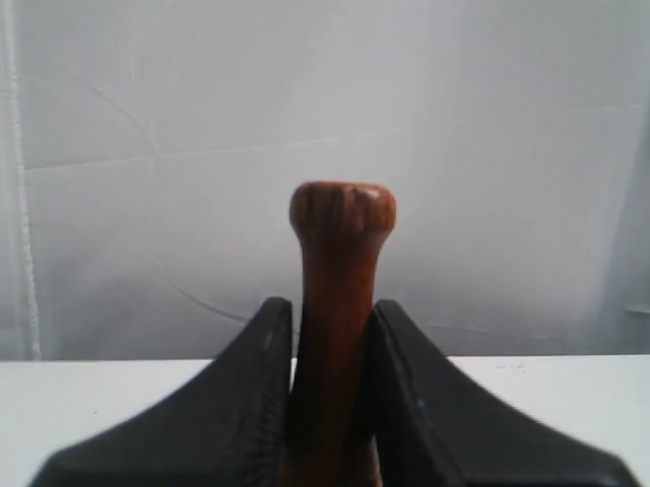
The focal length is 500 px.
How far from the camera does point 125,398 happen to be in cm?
37.2

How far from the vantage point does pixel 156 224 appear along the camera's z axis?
1.597 feet

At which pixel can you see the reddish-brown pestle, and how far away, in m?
(339, 264), 0.103 m

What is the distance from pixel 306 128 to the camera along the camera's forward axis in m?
0.465

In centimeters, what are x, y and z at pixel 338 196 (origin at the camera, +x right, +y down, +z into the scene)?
(0.3, -0.5, 9.9)

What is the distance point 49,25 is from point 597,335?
604mm

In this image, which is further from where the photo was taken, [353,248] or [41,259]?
[41,259]

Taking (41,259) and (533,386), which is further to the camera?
(41,259)

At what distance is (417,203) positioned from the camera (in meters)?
0.486

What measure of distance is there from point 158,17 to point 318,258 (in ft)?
1.323

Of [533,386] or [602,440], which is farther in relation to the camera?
[533,386]

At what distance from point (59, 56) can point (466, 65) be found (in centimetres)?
35.9

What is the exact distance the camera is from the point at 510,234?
49.7 cm

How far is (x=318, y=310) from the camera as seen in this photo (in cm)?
10.5

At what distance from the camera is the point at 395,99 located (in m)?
0.459

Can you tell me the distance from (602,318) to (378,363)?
1.730 feet

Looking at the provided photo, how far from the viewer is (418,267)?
1.656ft

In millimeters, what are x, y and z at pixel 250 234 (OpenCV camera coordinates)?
(-72, 11, 491)
